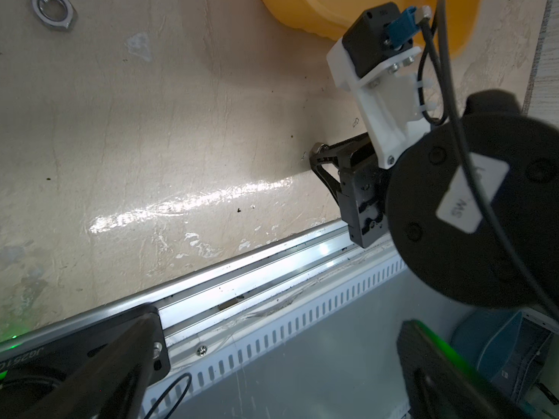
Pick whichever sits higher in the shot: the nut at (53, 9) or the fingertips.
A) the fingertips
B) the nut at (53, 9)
B
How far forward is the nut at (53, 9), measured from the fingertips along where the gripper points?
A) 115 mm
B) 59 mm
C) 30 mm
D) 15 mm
A
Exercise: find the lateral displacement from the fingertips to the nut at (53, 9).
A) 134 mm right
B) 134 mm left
B
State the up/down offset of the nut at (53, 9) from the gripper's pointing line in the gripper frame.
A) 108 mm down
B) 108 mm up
B
